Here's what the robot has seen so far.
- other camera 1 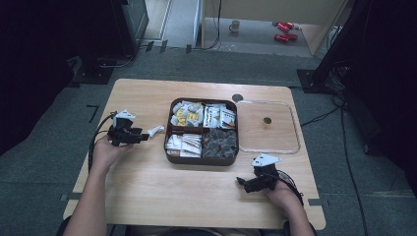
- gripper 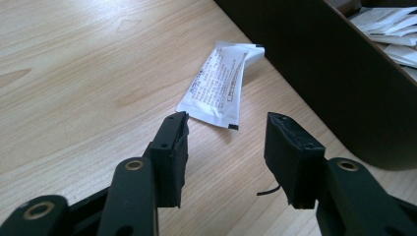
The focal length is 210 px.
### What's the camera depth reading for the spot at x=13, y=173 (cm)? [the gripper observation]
Maybe 12.1 cm.

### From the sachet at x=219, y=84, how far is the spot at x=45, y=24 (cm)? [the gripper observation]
They're about 13.9 cm apart.

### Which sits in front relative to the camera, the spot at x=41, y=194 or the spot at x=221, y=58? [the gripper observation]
The spot at x=41, y=194.

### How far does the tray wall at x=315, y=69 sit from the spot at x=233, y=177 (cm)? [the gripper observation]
~9.0 cm

